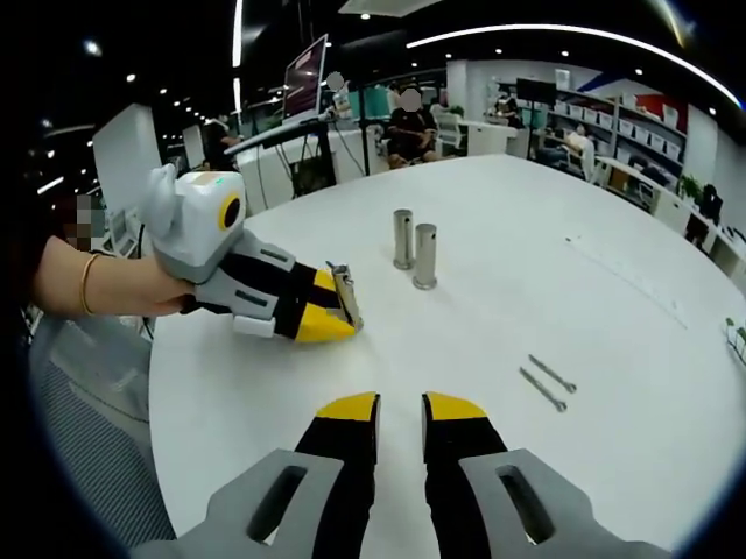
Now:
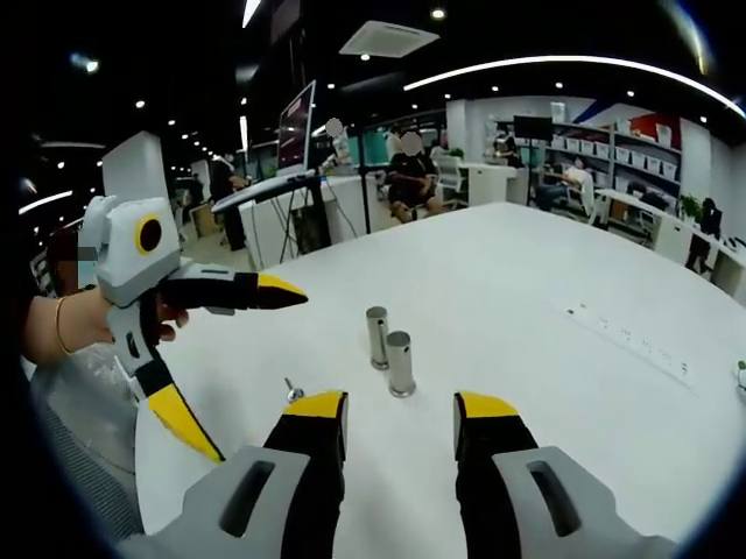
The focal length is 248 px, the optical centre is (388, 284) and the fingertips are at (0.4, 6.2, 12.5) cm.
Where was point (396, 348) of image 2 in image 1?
[424, 235]
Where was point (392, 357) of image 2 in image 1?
[418, 249]
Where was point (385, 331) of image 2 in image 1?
[411, 226]
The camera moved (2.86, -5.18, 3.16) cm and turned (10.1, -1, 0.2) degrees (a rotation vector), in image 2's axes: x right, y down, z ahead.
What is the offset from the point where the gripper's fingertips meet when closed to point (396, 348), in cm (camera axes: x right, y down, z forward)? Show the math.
Match in image 1: (424, 235)
Lens distortion: small
Corrected for the turn = (424, 235) rotated by (-10.1, 1, -0.2) degrees = (428, 279)
Disparity in y = 279 − 348 = -69 px
Pixels from centre = 279 − 284 = -5 px
Depth = (focal length × move down − pixels from centre × move ahead) ÷ disparity = (248 × (-5.18) − (-5) × 3.16) ÷ (-69) = (-1284.64 − (-15.8)) ÷ (-69) = -1268.84 ÷ (-69) = 18.4 cm
Right of the camera = (x − centre x) × depth ÷ focal length = (396 − 388) × 18.4 ÷ 248 = 0.6 cm
Down from the camera = (y − centre y) × depth ÷ focal length = (348 − 284) × 18.4 ÷ 248 = 4.7 cm
From the fingertips = (right, down, depth) − fingertips = (0.6, 4.7, 18.4) − (0.4, 6.2, 12.5) = (0.2, -1.5, 5.9) cm
If I closed now, would that point be between the fingertips? no
